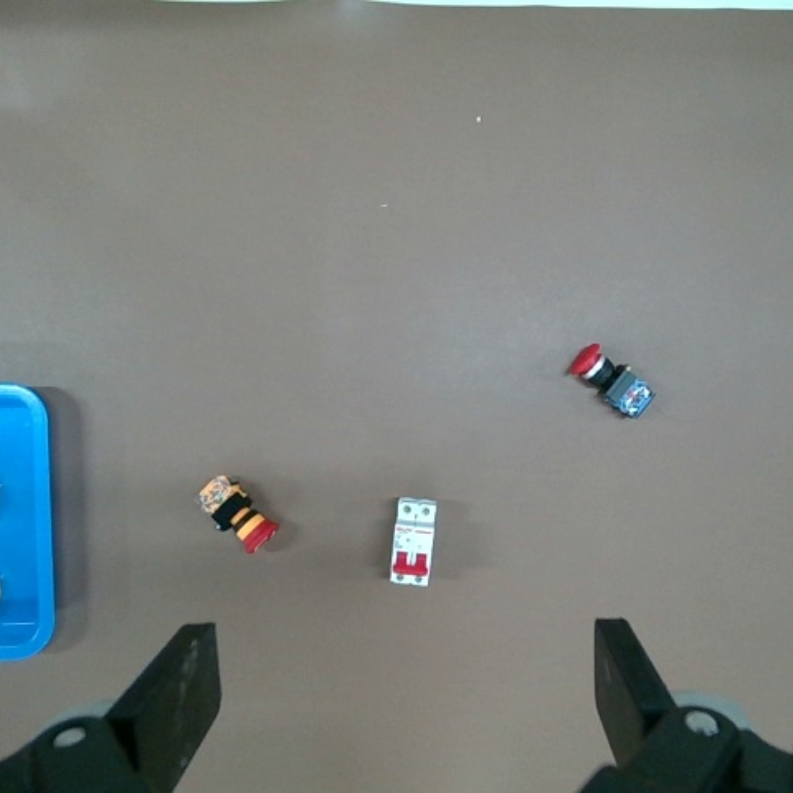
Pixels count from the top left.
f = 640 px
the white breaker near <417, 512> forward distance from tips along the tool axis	42.2 cm.
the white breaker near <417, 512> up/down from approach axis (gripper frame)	9.5 cm down.
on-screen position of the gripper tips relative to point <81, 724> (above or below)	Above.
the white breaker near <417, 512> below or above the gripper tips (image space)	Above.
